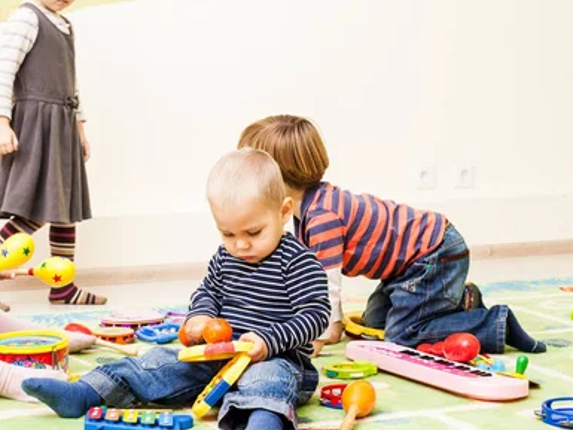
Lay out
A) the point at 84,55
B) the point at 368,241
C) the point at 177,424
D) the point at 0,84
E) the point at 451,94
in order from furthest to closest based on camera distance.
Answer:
1. the point at 451,94
2. the point at 84,55
3. the point at 0,84
4. the point at 368,241
5. the point at 177,424

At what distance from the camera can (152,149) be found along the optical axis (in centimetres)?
348

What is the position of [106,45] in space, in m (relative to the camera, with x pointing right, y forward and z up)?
(-0.55, 3.37, 0.52)

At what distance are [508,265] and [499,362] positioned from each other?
1.53 m

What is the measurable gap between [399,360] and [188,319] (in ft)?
1.50

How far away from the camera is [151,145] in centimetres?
347

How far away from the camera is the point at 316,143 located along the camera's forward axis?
223 centimetres

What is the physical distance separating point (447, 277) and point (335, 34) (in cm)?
157

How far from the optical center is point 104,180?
134 inches

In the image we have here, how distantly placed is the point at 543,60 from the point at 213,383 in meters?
2.69

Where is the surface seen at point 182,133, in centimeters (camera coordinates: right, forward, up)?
(-33, 352, 26)

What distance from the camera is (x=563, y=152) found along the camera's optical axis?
4173 millimetres

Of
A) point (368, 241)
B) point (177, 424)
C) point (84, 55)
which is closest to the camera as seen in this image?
point (177, 424)

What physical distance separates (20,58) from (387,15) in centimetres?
143

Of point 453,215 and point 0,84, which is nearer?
point 0,84

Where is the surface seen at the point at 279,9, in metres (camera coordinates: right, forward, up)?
(-0.02, 3.62, 0.67)

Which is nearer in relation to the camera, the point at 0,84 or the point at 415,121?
the point at 0,84

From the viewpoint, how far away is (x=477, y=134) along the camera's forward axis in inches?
158

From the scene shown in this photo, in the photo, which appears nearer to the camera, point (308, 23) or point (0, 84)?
point (0, 84)

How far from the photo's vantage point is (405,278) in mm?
2363

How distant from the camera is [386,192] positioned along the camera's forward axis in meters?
3.85

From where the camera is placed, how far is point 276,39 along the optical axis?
3631 mm

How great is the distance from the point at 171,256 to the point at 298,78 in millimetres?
734
